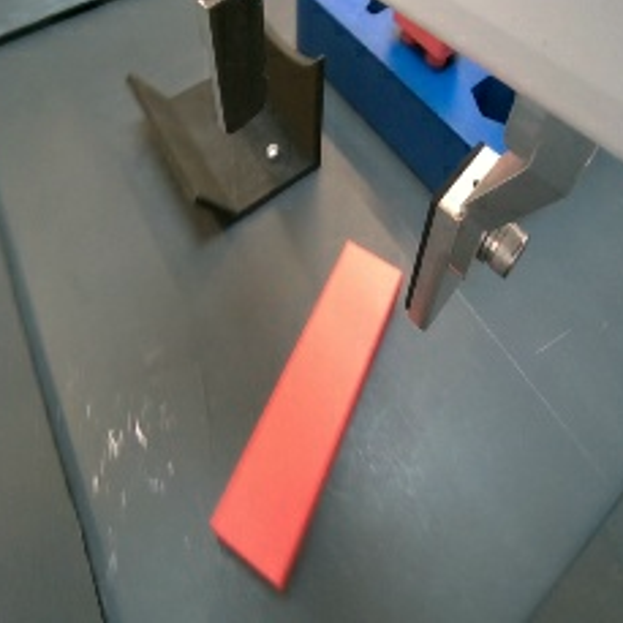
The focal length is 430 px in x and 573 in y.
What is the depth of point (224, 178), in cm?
32.6
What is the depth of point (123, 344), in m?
0.27
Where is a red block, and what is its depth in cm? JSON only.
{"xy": [265, 510], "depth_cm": 20.5}
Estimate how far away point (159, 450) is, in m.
0.24
